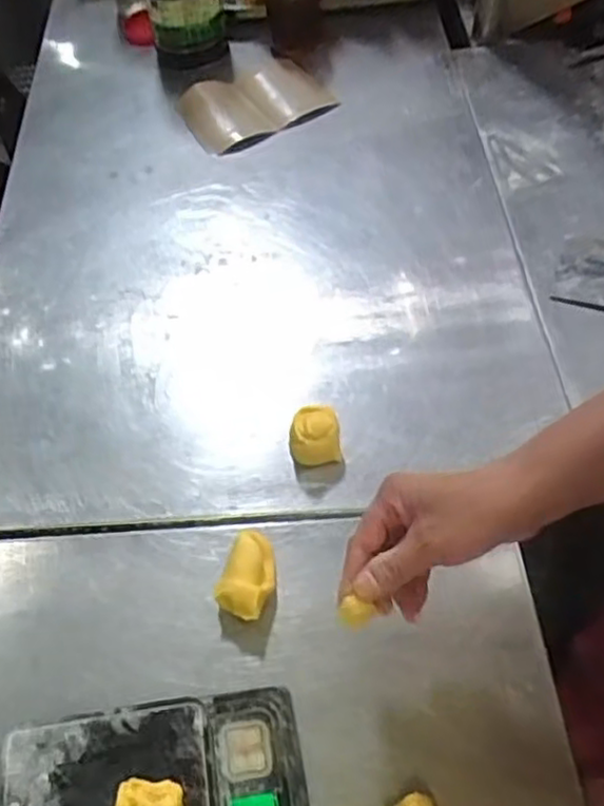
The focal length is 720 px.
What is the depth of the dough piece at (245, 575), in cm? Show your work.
Edge pixels: (265, 535), (231, 616)
Real size ≈ 7.0 cm
Size in the image = sqrt((265 - 231)^2 + (616 - 535)^2) = 88 px
Depth = focal length * real size / size in the image = 720 * 7.0 / 88 = 57.3 cm
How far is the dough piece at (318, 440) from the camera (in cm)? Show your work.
Edge pixels: (315, 404), (315, 468)
Real size ≈ 5.7 cm
Size in the image = 468 - 404 = 64 px
Depth = focal length * real size / size in the image = 720 * 5.7 / 64 = 64.1 cm
